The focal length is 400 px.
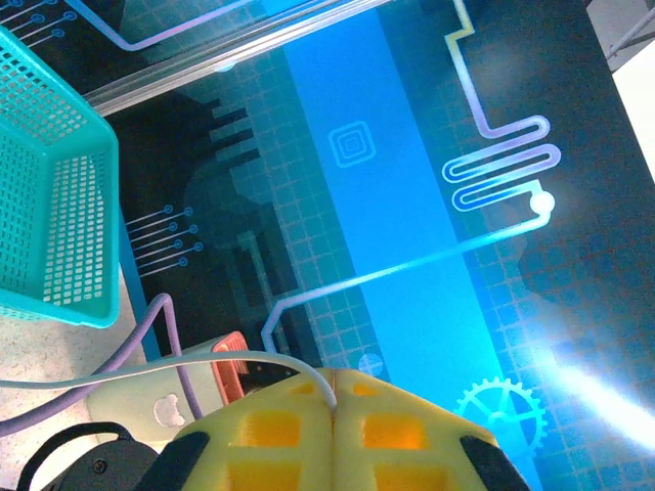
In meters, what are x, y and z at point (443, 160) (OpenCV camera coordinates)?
(0.208, -0.152, 0.711)

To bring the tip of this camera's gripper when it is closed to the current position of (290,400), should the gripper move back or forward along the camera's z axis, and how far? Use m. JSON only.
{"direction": "back", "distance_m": 0.018}

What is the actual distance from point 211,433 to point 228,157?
762 mm

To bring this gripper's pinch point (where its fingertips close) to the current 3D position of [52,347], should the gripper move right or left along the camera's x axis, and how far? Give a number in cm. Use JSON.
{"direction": "left", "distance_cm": 37.2}

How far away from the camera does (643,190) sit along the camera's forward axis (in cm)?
65.6

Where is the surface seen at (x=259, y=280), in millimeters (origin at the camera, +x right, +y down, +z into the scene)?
(-129, 68, 756)

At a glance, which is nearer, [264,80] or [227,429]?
[227,429]

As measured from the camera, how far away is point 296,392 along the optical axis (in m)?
0.08

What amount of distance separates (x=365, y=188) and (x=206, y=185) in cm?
31.3

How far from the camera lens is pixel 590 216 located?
667mm

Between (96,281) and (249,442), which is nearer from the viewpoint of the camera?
(249,442)

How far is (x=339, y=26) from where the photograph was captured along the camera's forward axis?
29.56 inches

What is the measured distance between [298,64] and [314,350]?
0.54m

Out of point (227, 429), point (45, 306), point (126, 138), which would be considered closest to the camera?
point (227, 429)

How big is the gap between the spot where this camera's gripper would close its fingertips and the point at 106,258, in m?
0.55

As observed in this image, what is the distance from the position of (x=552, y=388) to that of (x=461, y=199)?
0.35 metres

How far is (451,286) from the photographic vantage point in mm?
701

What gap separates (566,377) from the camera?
664 millimetres

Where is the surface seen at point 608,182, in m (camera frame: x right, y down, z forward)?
(0.474, -0.105, 0.665)

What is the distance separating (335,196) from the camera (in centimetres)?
74.1

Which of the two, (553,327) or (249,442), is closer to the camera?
(249,442)

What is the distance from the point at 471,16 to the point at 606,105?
0.921 feet

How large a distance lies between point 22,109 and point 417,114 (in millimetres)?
623

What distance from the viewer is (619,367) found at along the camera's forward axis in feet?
2.14

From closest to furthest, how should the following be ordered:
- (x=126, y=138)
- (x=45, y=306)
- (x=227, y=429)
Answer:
(x=227, y=429)
(x=45, y=306)
(x=126, y=138)

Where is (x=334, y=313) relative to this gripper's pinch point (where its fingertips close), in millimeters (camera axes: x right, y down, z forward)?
(11, 92, 640)

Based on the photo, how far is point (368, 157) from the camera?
0.73 m
